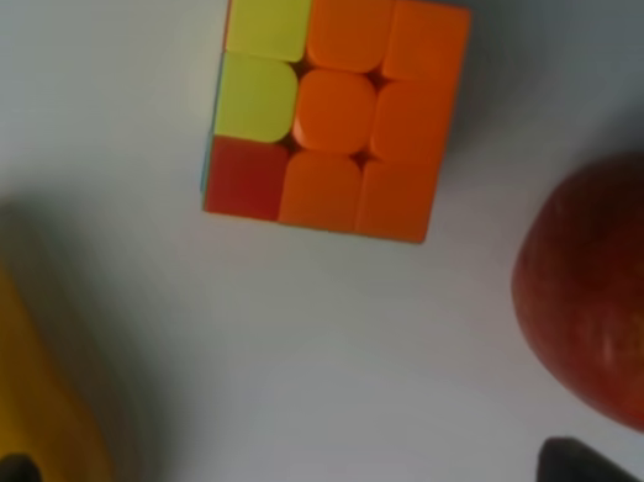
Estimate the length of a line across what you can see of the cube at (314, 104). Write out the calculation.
Real size ≈ 5.5 cm
Edge pixels: (219, 90), (448, 126)
Size in pixels = √((448 − 219)² + (126 − 90)²) = 232 px
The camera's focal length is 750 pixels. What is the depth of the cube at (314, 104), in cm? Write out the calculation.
Depth = focal length × real size ÷ size in pixels = 750 × 5.5 ÷ 232 = 17.8 cm
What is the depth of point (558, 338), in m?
0.203
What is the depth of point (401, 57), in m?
0.176
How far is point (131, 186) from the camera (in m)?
0.237
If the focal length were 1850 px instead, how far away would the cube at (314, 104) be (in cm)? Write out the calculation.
Depth = focal length × real size ÷ size in pixels = 1850 × 5.5 ÷ 232 = 43.9 cm
